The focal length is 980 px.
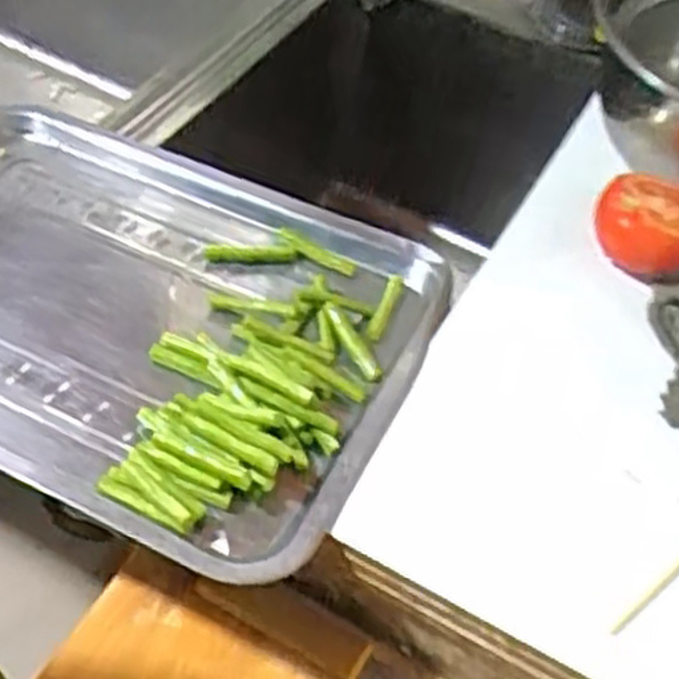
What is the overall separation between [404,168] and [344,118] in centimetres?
8.5

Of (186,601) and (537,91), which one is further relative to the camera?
(537,91)

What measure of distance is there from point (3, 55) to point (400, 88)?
17.86 inches

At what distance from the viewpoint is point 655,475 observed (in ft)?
1.656

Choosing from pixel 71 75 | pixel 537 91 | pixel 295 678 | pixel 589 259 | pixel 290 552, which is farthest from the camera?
pixel 71 75

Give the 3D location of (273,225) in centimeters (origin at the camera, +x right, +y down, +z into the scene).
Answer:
(-4.1, -7.1, 61.0)

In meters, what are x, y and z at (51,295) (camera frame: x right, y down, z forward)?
(-0.167, -0.026, 0.560)

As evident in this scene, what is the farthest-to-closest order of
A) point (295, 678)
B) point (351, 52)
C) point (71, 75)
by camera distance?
point (71, 75) → point (351, 52) → point (295, 678)

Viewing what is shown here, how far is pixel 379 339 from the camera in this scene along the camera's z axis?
0.559 metres

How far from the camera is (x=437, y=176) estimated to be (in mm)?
1072

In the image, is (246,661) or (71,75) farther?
(71,75)

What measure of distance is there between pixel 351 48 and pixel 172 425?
0.588 meters

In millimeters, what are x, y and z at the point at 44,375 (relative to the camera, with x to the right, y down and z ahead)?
(-157, 19, 511)

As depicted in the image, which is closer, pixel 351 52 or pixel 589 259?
pixel 589 259

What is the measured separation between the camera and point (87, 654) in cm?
48.9

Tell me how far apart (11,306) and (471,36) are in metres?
0.489

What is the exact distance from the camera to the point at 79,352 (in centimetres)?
53.1

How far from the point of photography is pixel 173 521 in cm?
44.7

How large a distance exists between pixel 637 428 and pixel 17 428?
12.54 inches

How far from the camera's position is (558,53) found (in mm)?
808

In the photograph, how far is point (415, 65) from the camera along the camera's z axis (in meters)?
0.950

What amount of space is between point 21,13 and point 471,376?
792mm

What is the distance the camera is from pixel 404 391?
1.720ft
